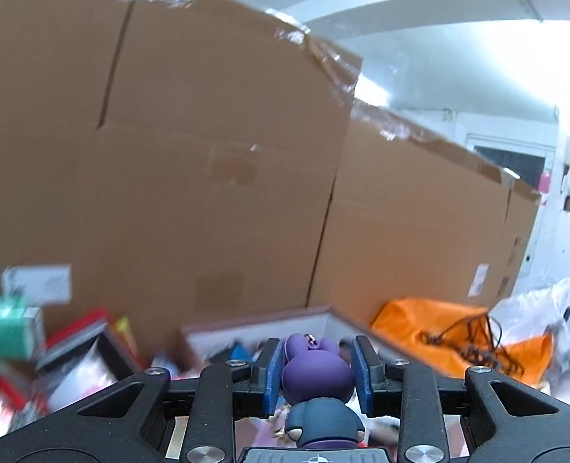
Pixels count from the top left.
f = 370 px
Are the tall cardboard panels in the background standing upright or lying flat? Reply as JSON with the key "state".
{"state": "upright"}
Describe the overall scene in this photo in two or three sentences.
A black robotic gripper reaches in from the bottom of the view, with a small purple and dark figure between its blue-tipped fingers. Behind it are a shallow box, assorted blurry items and an orange bag with a dark cable on it. Tall brown cardboard panels stand around the area, with a bright white room beyond.
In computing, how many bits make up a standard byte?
Eight bits
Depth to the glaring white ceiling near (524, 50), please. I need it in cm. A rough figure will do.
156 centimeters
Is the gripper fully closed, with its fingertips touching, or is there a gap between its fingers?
The gripper is partly open, with a gap between its fingers where a purple figure can be seen.
